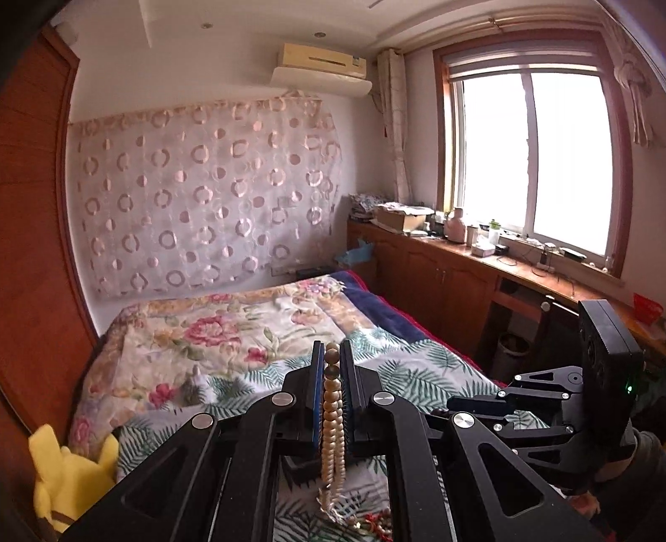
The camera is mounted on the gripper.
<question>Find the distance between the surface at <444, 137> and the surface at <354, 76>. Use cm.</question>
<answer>The distance is about 96 cm.</answer>
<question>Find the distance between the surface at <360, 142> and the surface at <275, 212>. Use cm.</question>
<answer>The distance is about 105 cm.</answer>
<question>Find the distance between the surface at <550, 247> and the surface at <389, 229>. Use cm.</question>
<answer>The distance is about 120 cm.</answer>
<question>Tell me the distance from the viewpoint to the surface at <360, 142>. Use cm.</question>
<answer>Looks like 224 cm.</answer>
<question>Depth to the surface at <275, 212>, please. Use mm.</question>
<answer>Close to 2076 mm.</answer>
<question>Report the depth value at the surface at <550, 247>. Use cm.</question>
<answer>Around 116 cm.</answer>
